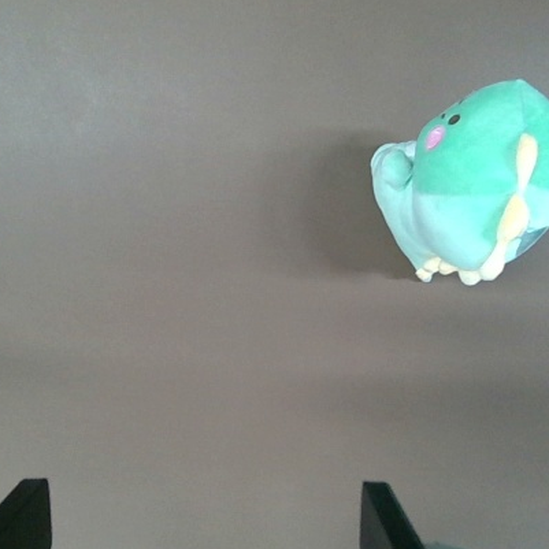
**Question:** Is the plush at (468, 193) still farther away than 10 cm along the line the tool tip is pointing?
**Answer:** yes

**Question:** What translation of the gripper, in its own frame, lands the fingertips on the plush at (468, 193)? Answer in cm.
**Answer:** right by 15.9 cm / up by 10.9 cm / forward by 19.4 cm

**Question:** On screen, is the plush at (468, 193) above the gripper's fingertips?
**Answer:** yes

